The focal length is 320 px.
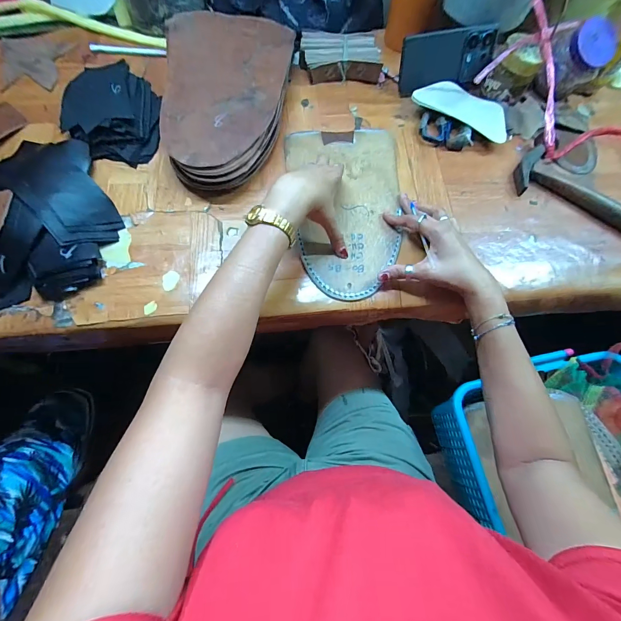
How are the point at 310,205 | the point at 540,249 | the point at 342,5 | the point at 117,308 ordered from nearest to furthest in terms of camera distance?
1. the point at 310,205
2. the point at 117,308
3. the point at 540,249
4. the point at 342,5

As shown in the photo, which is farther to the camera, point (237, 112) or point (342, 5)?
point (342, 5)

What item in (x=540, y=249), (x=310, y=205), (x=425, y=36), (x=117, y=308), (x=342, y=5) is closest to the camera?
(x=310, y=205)

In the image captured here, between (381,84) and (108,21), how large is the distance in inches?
20.85

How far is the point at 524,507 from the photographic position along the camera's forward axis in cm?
32.4

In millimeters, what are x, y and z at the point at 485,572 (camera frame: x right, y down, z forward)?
(110, 164, 200)

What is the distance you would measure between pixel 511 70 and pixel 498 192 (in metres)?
0.202

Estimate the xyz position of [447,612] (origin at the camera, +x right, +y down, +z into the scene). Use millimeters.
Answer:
(81, 177, 187)

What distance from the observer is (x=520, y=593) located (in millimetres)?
185

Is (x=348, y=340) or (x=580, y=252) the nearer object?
(x=580, y=252)

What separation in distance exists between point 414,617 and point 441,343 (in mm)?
687

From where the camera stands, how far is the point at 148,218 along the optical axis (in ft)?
1.476

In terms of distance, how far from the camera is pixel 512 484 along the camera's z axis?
1.150ft

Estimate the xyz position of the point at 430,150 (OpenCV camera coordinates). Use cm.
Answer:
(19.5, -26.2, 52.0)

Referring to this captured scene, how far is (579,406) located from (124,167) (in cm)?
78.7

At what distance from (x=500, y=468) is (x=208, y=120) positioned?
1.965ft

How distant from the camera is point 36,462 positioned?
1.861 ft

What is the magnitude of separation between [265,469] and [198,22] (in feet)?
2.388

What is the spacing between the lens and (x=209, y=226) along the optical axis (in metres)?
0.452

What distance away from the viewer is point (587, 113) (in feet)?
1.885

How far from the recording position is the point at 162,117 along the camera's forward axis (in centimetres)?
45.7

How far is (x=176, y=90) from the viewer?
0.471m

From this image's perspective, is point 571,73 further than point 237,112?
Yes
